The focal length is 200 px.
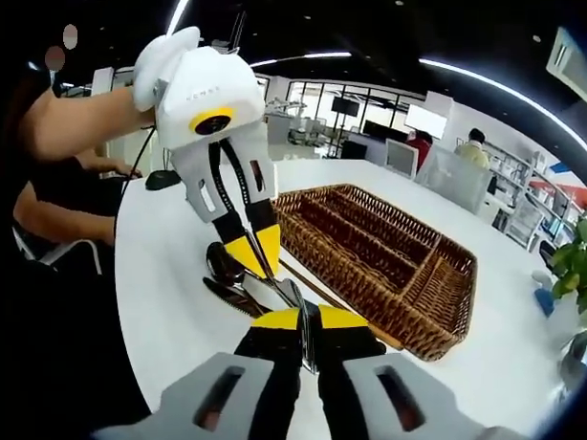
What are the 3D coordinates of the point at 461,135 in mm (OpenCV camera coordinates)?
(3773, -1923, 3103)

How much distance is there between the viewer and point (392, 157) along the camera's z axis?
6.274 ft

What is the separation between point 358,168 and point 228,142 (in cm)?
84.2

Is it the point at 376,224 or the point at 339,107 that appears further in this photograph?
the point at 339,107

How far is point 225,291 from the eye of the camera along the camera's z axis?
0.709 feet

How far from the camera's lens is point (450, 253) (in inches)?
12.36

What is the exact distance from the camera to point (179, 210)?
1.126 feet

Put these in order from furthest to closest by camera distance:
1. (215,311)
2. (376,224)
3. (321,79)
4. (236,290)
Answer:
(321,79), (376,224), (236,290), (215,311)

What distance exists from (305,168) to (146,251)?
58.4cm

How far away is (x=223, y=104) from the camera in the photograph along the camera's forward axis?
0.089m

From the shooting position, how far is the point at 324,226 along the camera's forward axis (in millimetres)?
349

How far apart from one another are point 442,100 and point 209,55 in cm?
542.1

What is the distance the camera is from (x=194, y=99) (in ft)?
0.263

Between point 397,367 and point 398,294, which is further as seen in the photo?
point 398,294

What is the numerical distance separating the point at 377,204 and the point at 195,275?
389mm

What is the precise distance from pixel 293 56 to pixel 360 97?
2.168m

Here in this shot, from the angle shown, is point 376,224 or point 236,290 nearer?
point 236,290

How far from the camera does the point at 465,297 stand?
20.8 centimetres

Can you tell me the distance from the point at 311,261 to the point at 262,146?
0.170 m

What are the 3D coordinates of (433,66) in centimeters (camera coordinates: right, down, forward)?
(263.0, -296.0, 230.4)

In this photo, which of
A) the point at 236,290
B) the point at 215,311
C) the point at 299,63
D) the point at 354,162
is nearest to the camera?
the point at 215,311

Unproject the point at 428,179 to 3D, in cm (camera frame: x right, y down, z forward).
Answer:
(77.6, -23.4, 96.3)

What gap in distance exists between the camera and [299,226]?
270 millimetres
